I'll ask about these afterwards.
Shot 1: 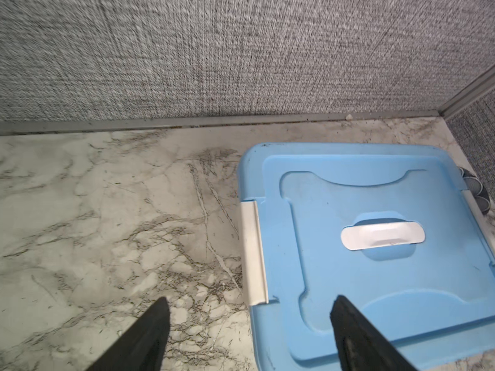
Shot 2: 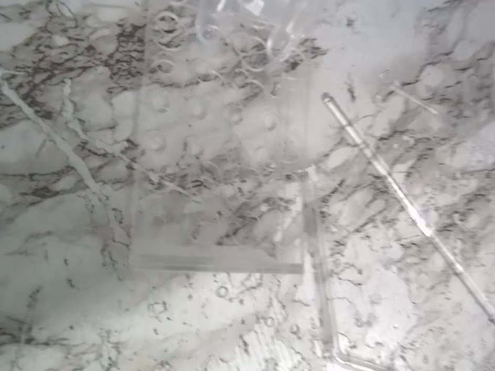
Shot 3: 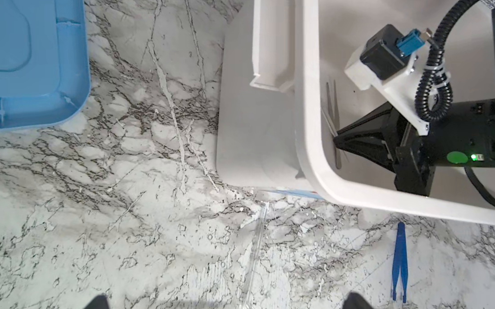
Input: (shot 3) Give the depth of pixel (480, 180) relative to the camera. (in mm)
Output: 377 mm
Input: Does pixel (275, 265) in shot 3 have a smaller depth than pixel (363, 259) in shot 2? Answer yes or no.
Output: no
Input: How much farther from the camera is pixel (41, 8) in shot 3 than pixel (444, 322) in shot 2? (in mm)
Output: 38 mm
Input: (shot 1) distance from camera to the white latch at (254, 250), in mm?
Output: 205 mm
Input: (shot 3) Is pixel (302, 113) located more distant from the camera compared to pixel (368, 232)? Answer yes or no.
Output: no
